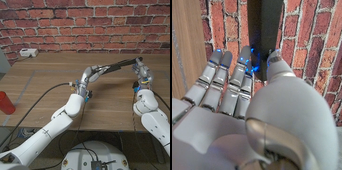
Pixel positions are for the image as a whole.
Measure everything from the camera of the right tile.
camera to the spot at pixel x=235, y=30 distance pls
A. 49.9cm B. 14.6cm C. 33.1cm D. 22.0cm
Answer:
A
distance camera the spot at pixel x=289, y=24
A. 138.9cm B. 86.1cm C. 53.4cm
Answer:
C
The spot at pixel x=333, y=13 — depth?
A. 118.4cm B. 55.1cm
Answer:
B
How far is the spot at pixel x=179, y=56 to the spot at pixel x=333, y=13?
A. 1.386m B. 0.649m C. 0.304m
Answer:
B
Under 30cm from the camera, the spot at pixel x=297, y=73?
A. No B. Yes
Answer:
A
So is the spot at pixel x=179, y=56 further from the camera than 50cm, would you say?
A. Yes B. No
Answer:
B
